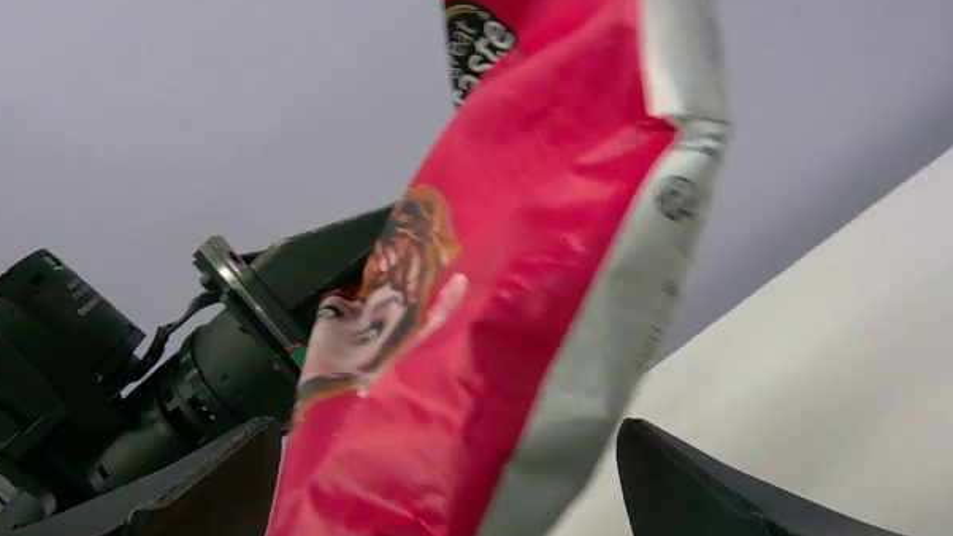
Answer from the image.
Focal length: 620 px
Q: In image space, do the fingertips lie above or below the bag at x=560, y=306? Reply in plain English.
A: The fingertips appear below the bag at x=560, y=306 in the 2D image.
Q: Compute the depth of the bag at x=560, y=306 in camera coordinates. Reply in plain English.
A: The z-distance from the camera to the bag is 8.1 cm.
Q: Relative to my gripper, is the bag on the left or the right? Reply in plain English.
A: Measured against the claw, the bag lies right.
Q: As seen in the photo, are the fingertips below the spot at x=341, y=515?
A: No.
